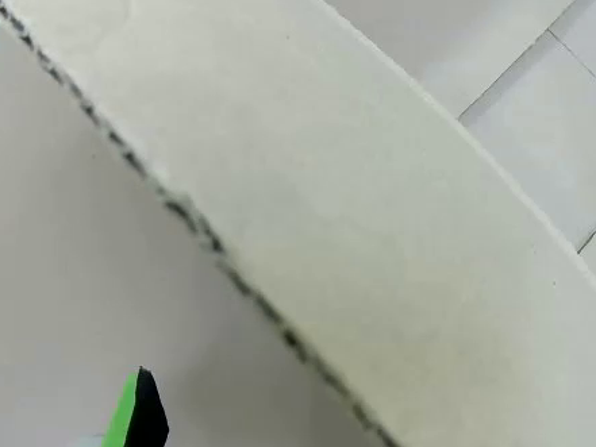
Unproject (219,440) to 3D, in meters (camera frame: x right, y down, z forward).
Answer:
(-0.040, 0.116, 0.240)

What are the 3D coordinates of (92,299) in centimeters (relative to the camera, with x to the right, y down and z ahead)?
(-11.5, 4.3, 25.7)

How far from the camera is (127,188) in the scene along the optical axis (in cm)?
26.2

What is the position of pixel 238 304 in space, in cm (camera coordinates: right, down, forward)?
(-3.0, 4.2, 24.7)

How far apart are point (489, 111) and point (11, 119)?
0.29 metres

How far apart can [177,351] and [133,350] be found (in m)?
0.03

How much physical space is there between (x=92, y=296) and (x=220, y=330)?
0.255 feet

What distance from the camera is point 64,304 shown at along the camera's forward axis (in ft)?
0.85

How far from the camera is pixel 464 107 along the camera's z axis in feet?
0.80

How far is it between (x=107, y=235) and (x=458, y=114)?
20.3cm

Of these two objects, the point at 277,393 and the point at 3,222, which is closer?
the point at 277,393

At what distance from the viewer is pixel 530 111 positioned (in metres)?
0.24

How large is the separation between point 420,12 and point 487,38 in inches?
1.57

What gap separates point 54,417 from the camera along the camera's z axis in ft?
0.82

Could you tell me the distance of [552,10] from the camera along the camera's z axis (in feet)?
0.81

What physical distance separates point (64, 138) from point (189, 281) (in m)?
0.12

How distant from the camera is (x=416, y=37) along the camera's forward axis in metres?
0.25

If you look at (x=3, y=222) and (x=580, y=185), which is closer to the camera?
(x=580, y=185)

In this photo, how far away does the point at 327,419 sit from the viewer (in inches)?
9.30

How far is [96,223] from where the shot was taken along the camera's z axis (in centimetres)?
26.2
